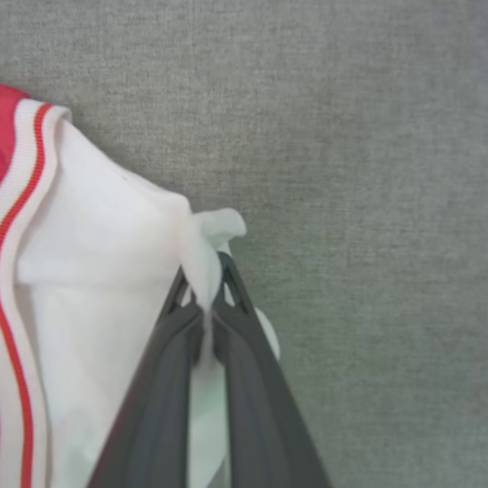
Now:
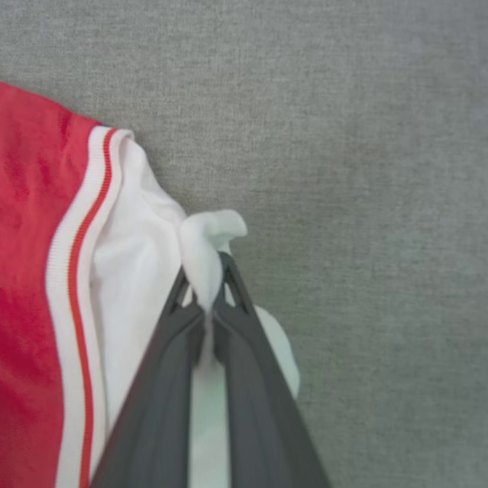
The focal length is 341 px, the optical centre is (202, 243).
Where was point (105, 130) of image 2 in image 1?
[36, 106]
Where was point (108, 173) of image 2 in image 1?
[40, 157]
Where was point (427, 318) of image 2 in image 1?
[406, 307]
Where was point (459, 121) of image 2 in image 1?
[444, 86]
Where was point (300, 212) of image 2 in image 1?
[268, 195]
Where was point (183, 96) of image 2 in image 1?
[128, 60]
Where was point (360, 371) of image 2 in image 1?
[335, 366]
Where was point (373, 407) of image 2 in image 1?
[349, 402]
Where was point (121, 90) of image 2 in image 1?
[54, 55]
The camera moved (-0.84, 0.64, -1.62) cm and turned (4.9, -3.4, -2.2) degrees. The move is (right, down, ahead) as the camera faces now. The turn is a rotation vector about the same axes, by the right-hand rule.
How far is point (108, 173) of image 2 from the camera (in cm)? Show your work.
Match in image 1: (40, 157)
Lens distortion: small
Corrected for the turn = (40, 157) rotated by (-4.9, 3.4, 2.2) degrees = (69, 184)
Disparity in x = 69 - 108 = -39 px
Pixels from centre = 69 - 202 = -133 px
Depth = (focal length * move right - pixels from centre * move ahead) / disparity = (341 * (-0.84) - (-133) * (-1.62)) / (-39) = (-286.44 - 215.46) / (-39) = -501.9 / (-39) = 12.9 cm
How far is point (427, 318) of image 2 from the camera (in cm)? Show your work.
Match in image 1: (406, 307)
Lens distortion: small
Corrected for the turn = (406, 307) rotated by (-4.9, 3.4, 2.2) degrees = (436, 350)
Disparity in y = 350 - 318 = 32 px
Pixels from centre = 350 - 243 = 107 px
Depth = (focal length * move down - pixels from centre * move ahead) / disparity = (341 * 0.64 - 107 * (-1.62)) / 32 = (218.24 - (-173.34)) / 32 = 391.58 / 32 = 12.2 cm
